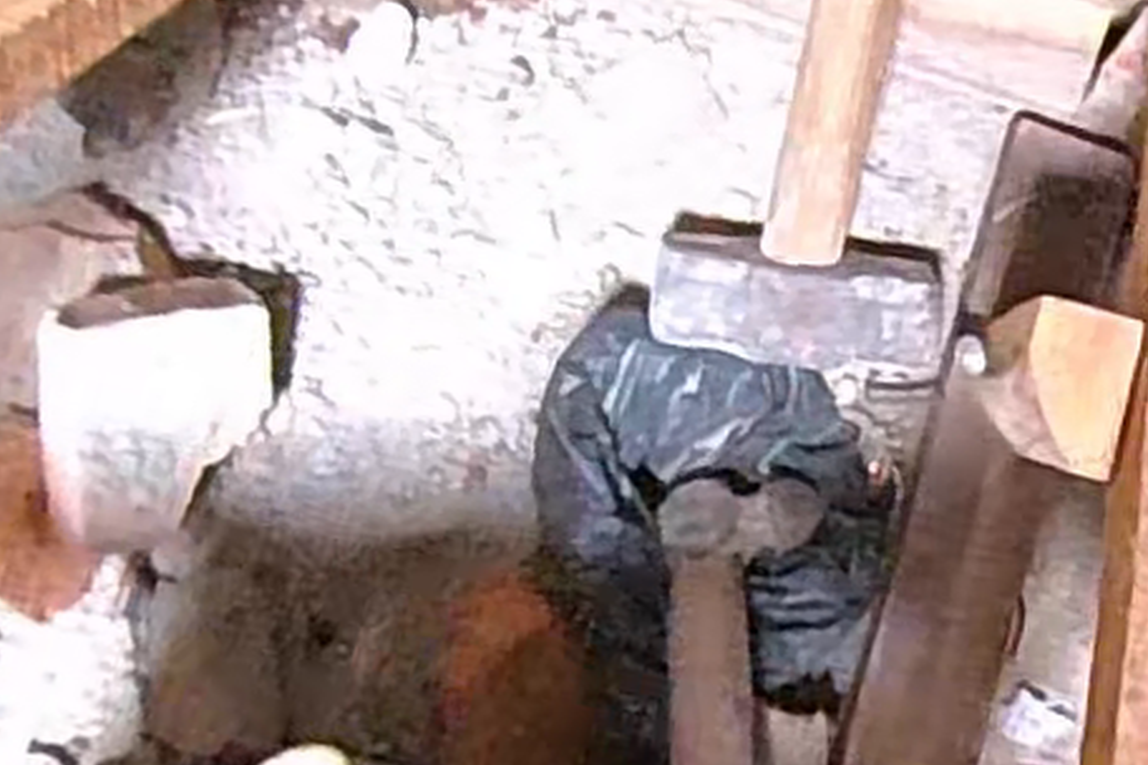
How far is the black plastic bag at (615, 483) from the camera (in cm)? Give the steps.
Edge pixels: (536, 416), (880, 582)
Real size ≈ 17.2 cm
Size in the image = sqrt((880 - 536)^2 + (582 - 416)^2) = 382 px
Focal length ≈ 1450 px
Distance from the camera = focal length * real size / size in the image = 1450 * 17.2 / 382 = 65.3 cm
